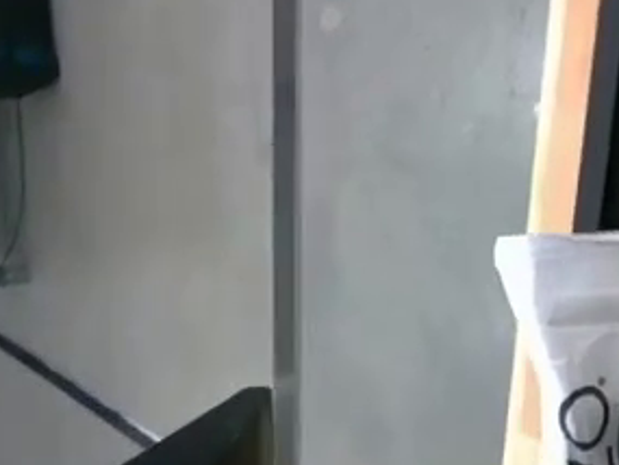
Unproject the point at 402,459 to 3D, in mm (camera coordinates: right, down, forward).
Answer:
(190, 462, 1386)

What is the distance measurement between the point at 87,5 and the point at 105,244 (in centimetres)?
67.8

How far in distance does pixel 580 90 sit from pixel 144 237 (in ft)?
6.409

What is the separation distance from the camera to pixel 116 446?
7.656 ft

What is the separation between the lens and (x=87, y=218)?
2.285m

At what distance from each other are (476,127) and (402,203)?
0.215m

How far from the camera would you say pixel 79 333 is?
2435 mm

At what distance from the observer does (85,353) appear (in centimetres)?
241.3

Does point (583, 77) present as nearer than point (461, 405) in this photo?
Yes

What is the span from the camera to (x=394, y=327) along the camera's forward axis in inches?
53.86

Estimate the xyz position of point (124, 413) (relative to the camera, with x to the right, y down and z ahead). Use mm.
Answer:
(-583, 582, 2280)

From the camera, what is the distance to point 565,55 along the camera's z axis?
0.560 feet

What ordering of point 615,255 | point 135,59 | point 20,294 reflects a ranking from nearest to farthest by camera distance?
1. point 615,255
2. point 135,59
3. point 20,294

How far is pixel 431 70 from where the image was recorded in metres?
1.229

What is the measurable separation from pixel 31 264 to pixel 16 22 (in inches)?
34.02

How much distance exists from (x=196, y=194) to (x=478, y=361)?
2.960 feet

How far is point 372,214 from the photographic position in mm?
1376

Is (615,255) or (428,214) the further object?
(428,214)

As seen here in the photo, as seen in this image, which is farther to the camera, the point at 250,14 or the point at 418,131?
the point at 250,14

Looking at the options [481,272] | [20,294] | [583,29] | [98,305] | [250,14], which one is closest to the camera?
[583,29]

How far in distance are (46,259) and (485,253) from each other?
1812mm

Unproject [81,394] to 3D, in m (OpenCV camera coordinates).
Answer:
(-0.781, 0.565, 2.494)

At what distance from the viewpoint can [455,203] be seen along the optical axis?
4.008 feet
